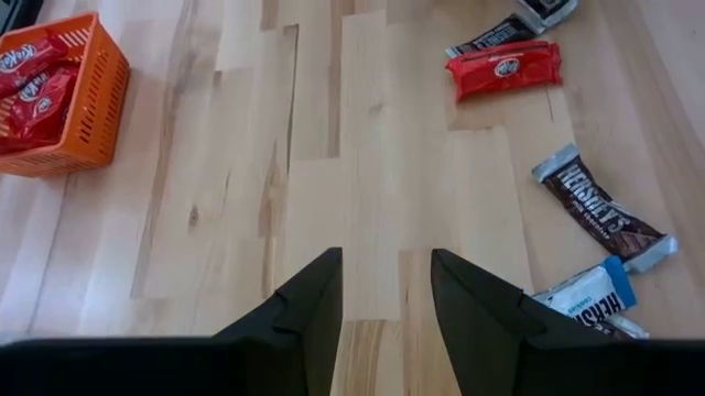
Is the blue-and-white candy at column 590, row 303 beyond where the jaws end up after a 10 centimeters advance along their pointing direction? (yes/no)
No.

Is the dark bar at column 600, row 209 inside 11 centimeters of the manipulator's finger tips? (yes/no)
No.

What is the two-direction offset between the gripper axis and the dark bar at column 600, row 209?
147 millimeters right, 27 millimeters down.

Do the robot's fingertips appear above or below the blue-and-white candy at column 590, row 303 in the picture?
Above.

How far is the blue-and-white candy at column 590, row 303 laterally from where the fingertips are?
127 millimeters right.

